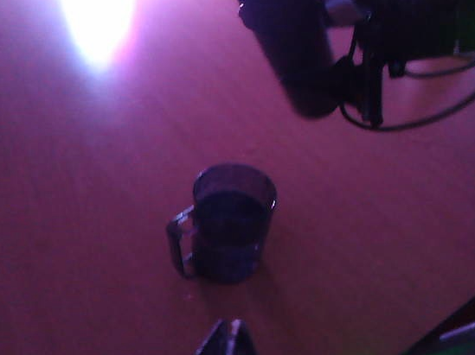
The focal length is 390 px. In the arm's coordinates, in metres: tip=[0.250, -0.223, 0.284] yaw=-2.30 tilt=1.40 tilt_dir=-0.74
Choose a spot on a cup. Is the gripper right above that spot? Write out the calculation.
Cup: pixel (229, 222)
Spot straight below the gripper: below the picture
Gap right in the picture: about -0.014 m
Gap up in the picture: about 0.193 m
Picture right, in the arm's axes = (cos(yaw), sin(yaw)) = (cos(-2.30), sin(-2.30)) = (-0.666, -0.746)
Picture up, in the arm's axes = (-sin(yaw), cos(yaw)) = (0.746, -0.666)
Move = gap right * picture right + gap up * picture up = -0.014 * (-0.666, -0.746) + 0.193 * (0.746, -0.666) = (0.153, -0.118) m
Target = tip + move = (0.250, -0.223) + (0.153, -0.118) = (0.403, -0.341) m
Distance to move = sqrt(0.153^2 + (-0.118)^2) = 0.193 m
Lined up (within 0.02 m)? 0.193 >= 0.02, so no
